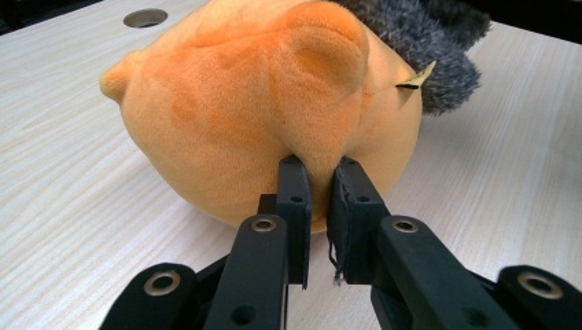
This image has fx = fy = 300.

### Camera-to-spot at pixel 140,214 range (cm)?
approximately 18.0 centimetres

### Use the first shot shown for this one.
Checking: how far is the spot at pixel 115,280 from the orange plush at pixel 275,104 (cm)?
approximately 13.4 centimetres

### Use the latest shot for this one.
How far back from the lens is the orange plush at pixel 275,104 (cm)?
approximately 9.0 centimetres

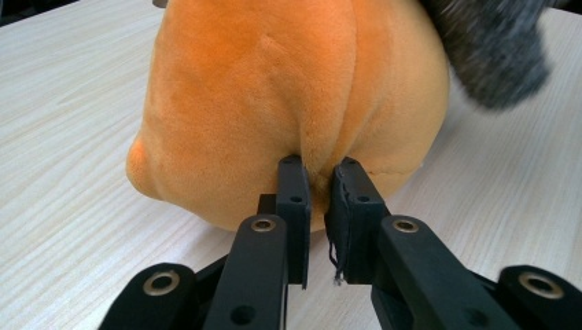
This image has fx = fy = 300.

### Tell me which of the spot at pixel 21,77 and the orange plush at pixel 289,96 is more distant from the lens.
the spot at pixel 21,77

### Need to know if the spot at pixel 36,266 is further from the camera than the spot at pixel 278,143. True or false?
true

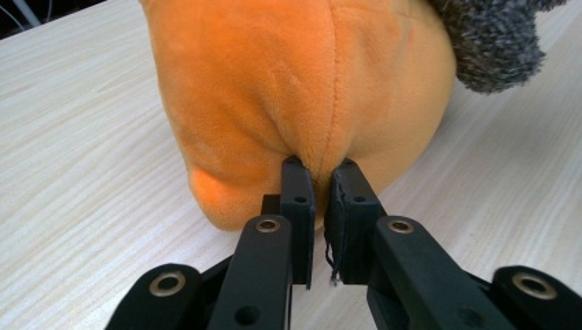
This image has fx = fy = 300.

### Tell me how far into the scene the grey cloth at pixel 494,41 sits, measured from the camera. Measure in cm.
approximately 13.0 centimetres

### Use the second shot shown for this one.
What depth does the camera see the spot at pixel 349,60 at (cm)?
approximately 10.6 centimetres

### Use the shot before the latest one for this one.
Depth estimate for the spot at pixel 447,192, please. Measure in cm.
approximately 17.6 centimetres

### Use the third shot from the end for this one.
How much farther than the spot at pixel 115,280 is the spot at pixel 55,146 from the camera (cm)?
approximately 6.1 centimetres

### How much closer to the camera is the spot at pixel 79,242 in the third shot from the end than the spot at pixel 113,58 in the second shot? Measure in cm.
10.1 centimetres

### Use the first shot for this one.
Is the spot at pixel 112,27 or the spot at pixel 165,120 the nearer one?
the spot at pixel 165,120

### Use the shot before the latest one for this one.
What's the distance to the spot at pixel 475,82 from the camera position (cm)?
approximately 15.3 centimetres

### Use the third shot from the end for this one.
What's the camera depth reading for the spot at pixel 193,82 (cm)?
approximately 9.8 centimetres

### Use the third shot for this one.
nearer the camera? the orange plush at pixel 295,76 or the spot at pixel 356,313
the orange plush at pixel 295,76

